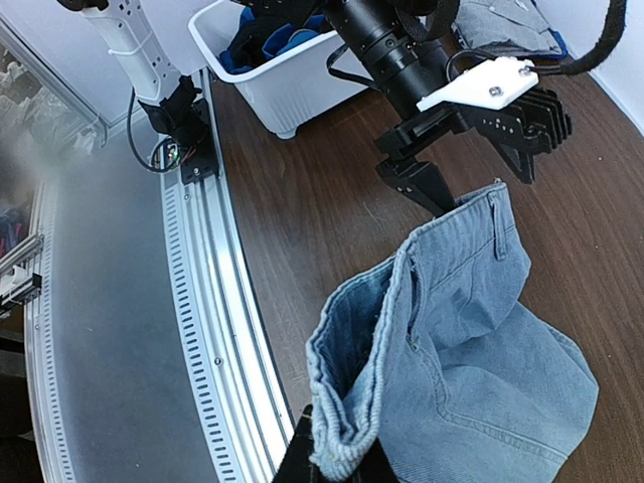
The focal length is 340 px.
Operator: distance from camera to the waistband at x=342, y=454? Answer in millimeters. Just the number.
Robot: 65
